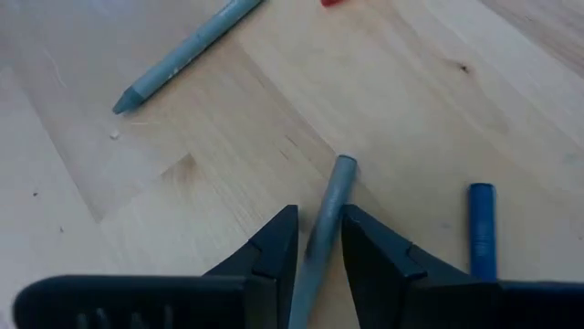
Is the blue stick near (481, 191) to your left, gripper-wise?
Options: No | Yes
No
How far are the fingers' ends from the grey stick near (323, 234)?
9 mm
